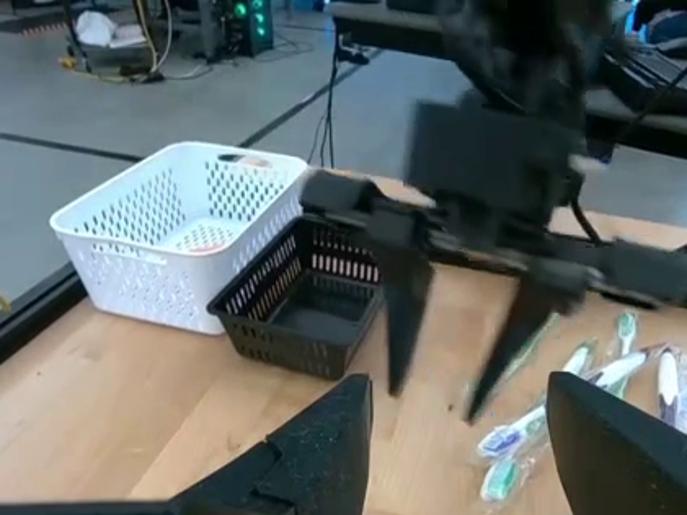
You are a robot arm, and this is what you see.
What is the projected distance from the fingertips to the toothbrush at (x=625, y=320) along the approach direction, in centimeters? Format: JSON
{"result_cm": 34.2}
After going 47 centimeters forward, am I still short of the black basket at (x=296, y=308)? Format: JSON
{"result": false}
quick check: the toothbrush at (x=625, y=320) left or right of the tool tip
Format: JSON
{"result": "right"}
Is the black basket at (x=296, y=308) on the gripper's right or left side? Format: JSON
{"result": "left"}
